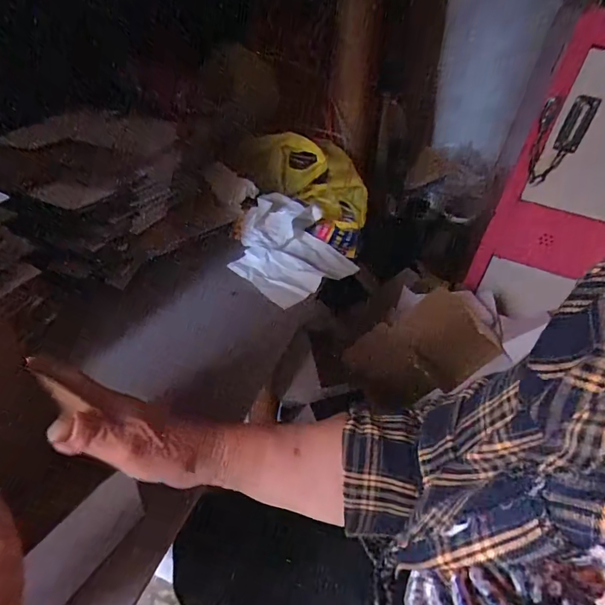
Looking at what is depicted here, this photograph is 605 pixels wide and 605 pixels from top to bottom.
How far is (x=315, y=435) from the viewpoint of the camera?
32.3 centimetres

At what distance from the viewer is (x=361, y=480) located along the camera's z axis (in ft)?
1.013

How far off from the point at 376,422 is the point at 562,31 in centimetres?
67.6

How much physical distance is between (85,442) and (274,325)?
1.687ft

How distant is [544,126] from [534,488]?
78.3 cm

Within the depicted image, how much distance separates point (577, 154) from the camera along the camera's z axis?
2.566 ft

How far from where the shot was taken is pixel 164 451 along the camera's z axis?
0.273 metres

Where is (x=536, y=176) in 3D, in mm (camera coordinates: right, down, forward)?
(444, -239, 799)

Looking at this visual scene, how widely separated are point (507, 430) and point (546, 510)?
40 millimetres

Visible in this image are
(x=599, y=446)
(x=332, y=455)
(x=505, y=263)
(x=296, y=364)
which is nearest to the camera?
(x=599, y=446)

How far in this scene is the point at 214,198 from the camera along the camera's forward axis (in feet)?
2.300

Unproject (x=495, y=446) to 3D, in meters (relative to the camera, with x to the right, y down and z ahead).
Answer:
(0.095, 0.071, 0.207)

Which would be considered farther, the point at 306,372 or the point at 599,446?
the point at 306,372

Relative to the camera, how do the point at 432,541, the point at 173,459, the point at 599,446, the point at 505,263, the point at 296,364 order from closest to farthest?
1. the point at 599,446
2. the point at 432,541
3. the point at 173,459
4. the point at 296,364
5. the point at 505,263

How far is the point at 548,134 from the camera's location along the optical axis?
2.506 feet

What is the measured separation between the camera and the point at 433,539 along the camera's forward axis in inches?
7.97

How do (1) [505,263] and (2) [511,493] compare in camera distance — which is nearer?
(2) [511,493]

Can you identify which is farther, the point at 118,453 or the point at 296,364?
the point at 296,364

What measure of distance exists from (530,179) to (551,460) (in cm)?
77.2

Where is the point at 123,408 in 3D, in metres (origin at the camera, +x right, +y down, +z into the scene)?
(-0.120, 0.072, 0.284)

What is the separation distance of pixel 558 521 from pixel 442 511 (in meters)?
0.059

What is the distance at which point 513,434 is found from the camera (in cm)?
19.8

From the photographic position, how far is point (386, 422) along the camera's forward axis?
33.2 cm
